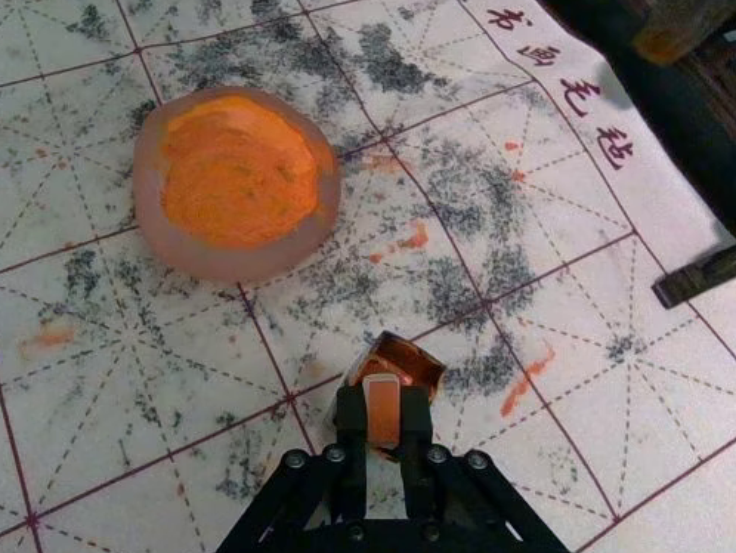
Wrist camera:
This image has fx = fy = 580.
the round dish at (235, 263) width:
9.2 cm
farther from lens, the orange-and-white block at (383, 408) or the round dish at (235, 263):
the round dish
